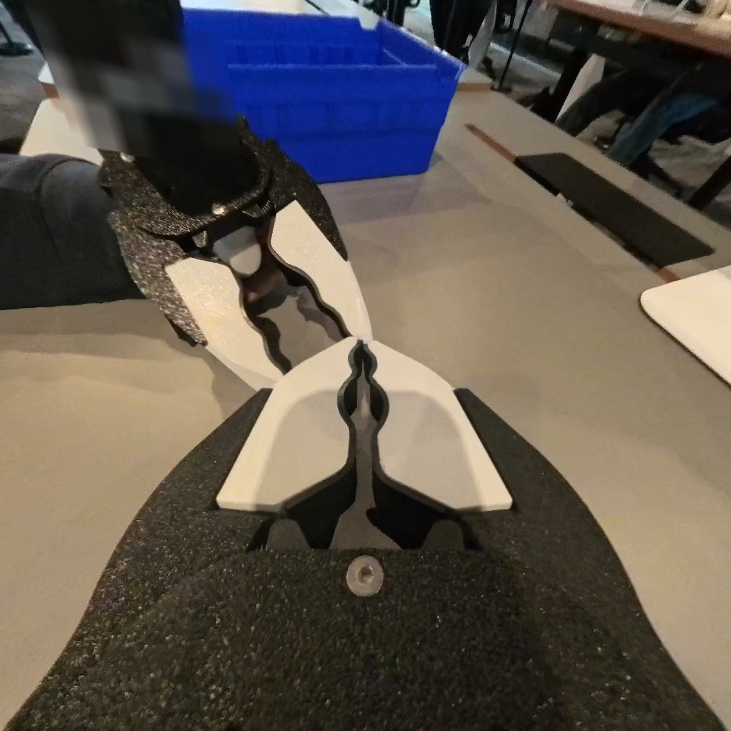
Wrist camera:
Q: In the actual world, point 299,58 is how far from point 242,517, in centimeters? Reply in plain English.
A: In the real scene, point 299,58 and point 242,517 are separated by 55.7 cm, point to point.
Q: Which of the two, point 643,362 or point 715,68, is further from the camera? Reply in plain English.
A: Of the two, point 643,362 and point 715,68, the farther is point 715,68.
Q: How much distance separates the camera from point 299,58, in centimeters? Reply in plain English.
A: In this image, the depth of point 299,58 is roughly 40.4 cm.
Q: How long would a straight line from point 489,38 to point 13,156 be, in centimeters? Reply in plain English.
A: Straight-line distance, point 489,38 to point 13,156: 352.2 cm.
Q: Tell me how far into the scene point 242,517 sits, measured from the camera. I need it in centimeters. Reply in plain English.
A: The depth of point 242,517 is 6.1 cm.
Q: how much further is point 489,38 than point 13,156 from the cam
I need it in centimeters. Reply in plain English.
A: The range offset of point 489,38 beyond point 13,156 is 222.5 cm.
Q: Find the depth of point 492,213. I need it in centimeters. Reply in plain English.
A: The camera is separated from point 492,213 by 35.1 cm.
